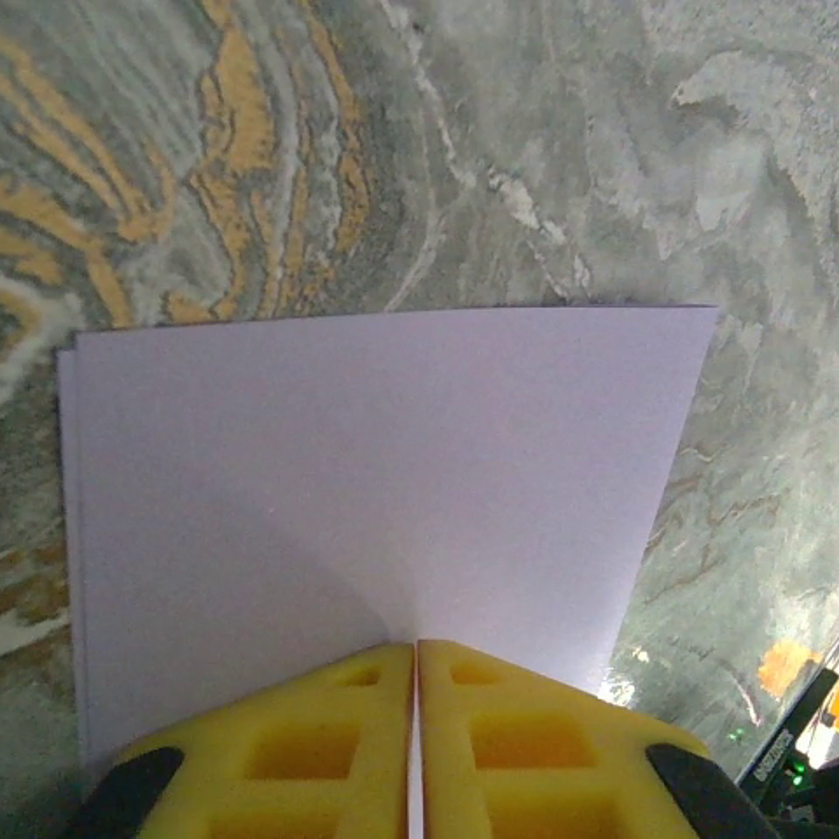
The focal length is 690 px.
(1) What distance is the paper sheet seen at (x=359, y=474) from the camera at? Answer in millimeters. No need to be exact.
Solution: 74 mm
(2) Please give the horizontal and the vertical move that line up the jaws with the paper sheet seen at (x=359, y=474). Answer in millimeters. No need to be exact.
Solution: 6 mm left; 35 mm up
